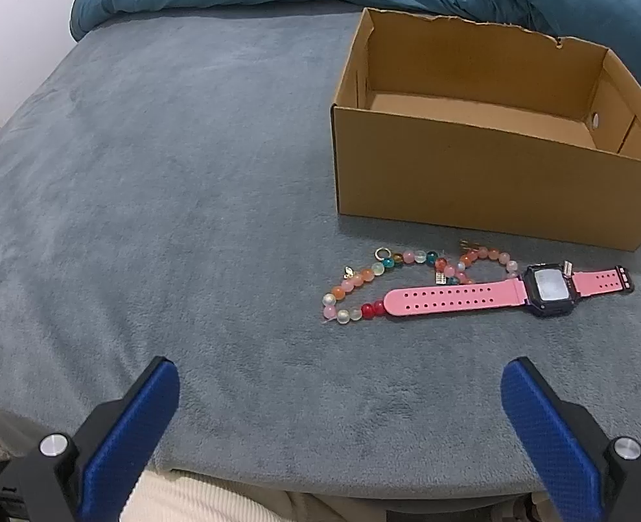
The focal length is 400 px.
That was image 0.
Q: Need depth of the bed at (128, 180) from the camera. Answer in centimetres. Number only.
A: 40.3
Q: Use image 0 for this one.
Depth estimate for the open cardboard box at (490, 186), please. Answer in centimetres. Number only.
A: 28.5
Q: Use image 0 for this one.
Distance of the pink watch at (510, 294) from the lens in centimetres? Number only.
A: 28.7
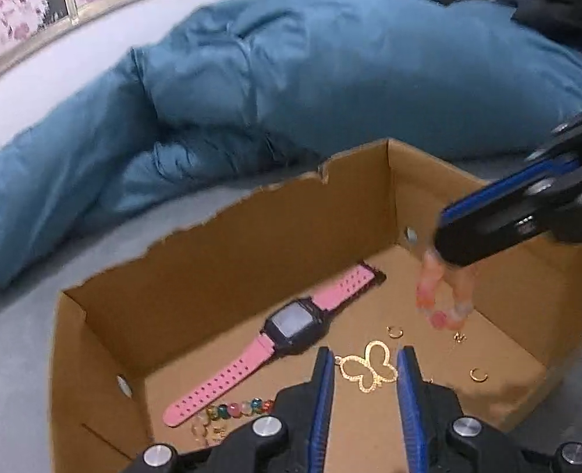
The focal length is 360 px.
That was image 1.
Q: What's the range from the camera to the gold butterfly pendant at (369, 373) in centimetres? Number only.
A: 24.3
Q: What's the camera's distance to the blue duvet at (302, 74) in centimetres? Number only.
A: 37.1
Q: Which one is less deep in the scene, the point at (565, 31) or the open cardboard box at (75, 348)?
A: open cardboard box at (75, 348)
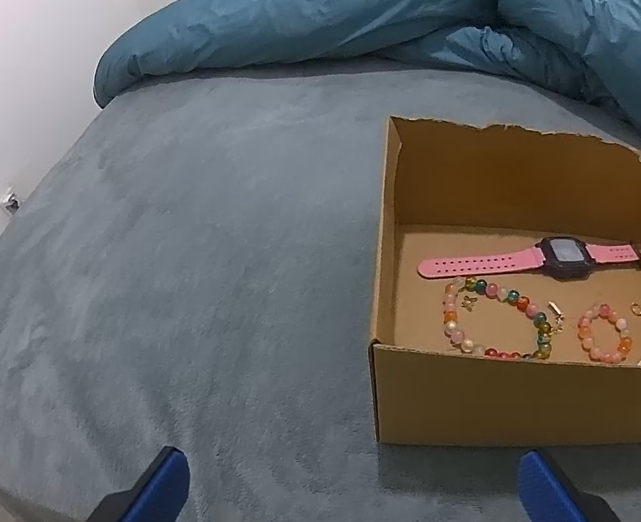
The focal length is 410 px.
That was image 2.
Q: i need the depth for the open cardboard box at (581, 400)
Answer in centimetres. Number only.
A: 16.4
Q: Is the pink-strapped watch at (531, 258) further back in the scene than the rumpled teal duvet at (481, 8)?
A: no
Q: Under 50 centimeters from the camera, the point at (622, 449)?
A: yes
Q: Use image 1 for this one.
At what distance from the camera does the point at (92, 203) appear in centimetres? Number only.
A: 52.4
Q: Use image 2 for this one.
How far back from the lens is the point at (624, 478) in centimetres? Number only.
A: 18.6
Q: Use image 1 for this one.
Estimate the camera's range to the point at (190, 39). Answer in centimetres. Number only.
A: 61.5
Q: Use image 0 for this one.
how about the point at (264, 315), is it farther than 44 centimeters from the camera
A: no
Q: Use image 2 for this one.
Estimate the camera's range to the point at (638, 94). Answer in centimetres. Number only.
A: 40.7
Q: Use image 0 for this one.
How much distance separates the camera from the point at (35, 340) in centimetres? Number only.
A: 28.9
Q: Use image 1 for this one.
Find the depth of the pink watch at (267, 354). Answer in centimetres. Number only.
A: 27.0
